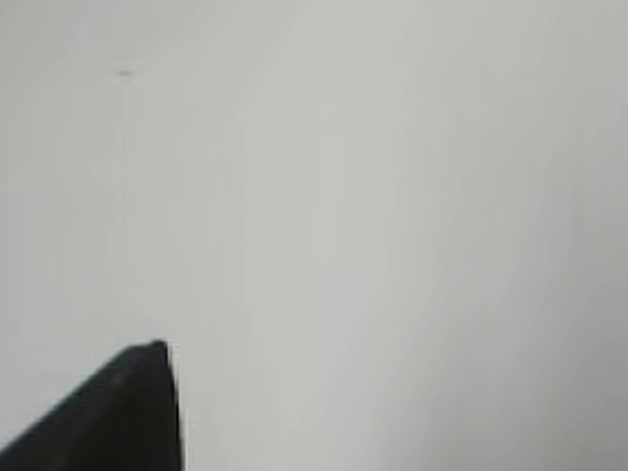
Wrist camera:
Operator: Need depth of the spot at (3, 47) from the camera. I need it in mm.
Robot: 432 mm
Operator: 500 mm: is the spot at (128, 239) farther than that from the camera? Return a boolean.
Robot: false
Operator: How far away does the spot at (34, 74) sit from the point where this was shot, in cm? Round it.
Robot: 43 cm
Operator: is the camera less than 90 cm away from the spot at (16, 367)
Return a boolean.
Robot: true
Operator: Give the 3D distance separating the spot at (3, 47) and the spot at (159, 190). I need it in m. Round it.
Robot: 0.09 m
